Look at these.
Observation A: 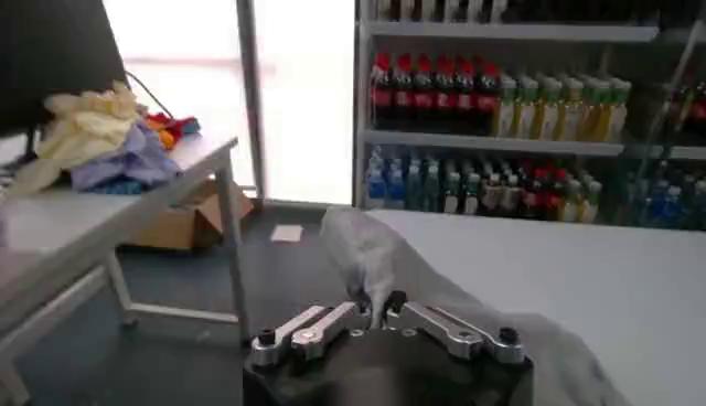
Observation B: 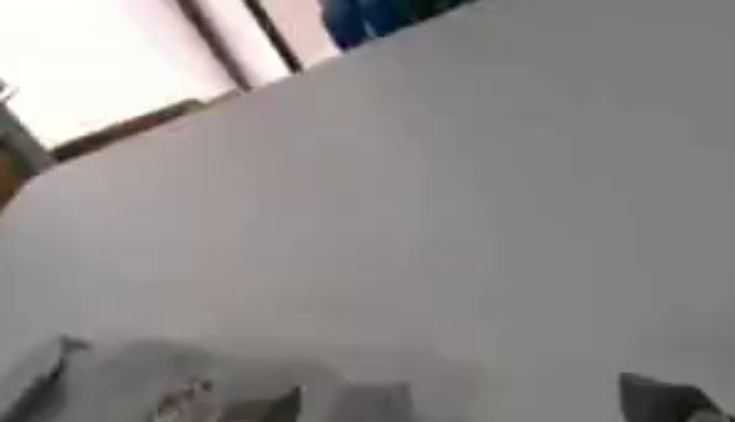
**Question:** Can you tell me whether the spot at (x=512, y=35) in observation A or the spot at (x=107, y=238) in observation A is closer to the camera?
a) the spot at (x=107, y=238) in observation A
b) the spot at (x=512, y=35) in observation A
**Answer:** a

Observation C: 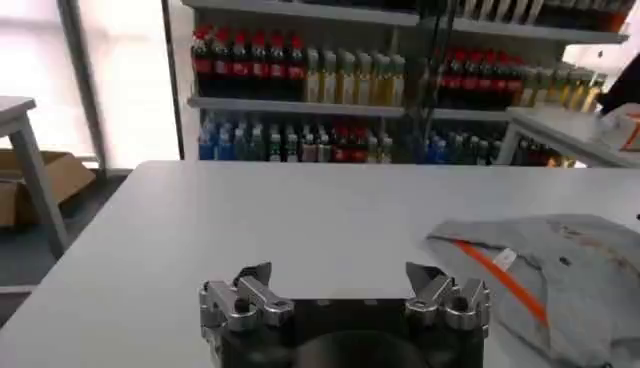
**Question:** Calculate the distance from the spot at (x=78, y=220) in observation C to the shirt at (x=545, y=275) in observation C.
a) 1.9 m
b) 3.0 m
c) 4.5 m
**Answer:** a

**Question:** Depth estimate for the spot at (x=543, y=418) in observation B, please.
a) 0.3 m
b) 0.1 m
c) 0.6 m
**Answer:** a

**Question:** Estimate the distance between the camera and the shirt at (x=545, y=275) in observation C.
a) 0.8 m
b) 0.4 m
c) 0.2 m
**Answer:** b

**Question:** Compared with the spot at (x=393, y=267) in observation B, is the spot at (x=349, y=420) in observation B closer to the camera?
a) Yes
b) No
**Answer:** a

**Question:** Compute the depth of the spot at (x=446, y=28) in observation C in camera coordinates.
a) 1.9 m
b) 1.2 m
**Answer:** b

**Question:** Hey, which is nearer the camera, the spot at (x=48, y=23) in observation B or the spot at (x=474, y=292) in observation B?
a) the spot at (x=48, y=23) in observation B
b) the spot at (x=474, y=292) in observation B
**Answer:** b

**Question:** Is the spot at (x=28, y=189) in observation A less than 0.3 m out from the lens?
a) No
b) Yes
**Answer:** a

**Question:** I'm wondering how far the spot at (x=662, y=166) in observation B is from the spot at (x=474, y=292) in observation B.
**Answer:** 0.1 m.

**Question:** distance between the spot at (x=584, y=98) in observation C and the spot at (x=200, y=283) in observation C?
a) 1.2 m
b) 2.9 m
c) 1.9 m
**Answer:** c

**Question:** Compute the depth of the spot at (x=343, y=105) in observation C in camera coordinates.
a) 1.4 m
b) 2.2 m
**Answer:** a

